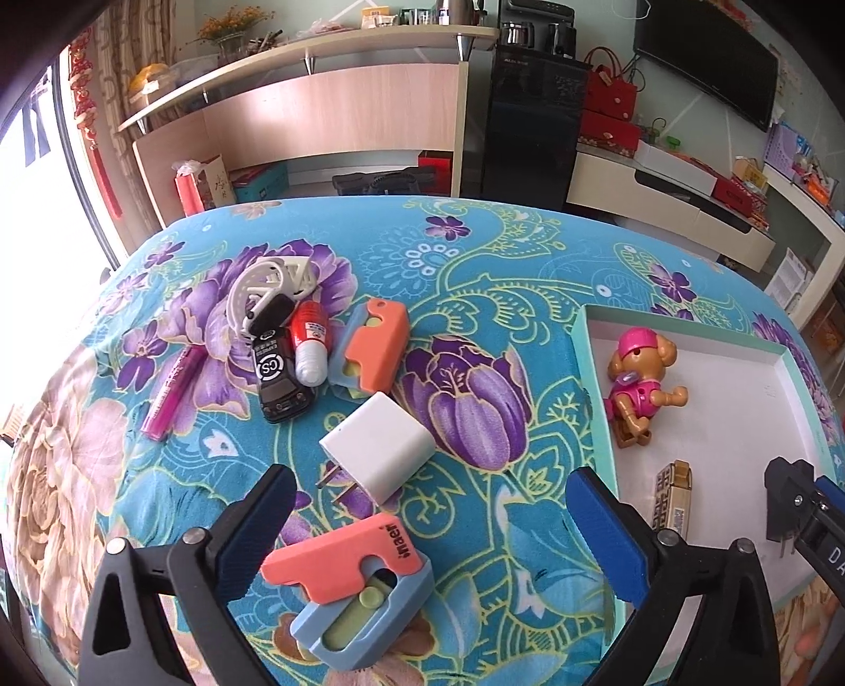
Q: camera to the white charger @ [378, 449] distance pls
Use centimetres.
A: Estimated at 14.5 centimetres.
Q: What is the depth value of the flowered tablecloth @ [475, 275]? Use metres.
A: About 0.251 metres.
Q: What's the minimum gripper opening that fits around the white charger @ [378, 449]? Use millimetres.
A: It's about 41 millimetres across.
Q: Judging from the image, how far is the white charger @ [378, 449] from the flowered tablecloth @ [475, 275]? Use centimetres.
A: roughly 16.7 centimetres
